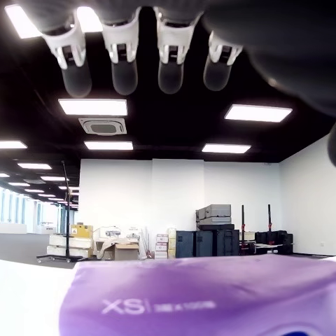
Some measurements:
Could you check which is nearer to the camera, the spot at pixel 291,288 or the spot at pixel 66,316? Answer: the spot at pixel 66,316
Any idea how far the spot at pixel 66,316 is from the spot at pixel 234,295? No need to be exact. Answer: roughly 2in
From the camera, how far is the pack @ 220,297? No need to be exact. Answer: roughly 3in
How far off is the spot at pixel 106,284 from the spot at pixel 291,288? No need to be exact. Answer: roughly 2in
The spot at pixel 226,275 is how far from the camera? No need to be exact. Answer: roughly 4in
